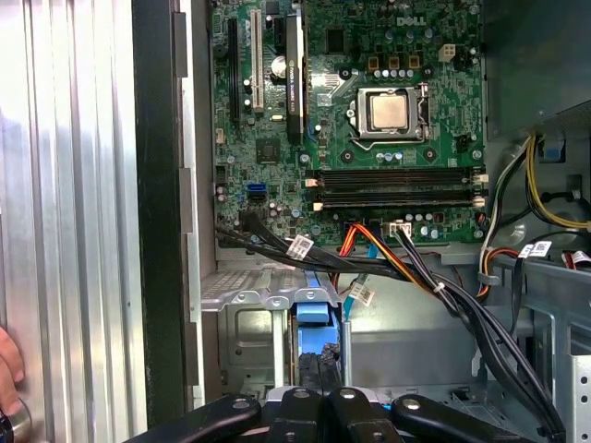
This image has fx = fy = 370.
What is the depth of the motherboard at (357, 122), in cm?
33.7
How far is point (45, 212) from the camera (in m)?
0.34
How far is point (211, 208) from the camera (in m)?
0.32
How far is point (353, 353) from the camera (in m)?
0.35
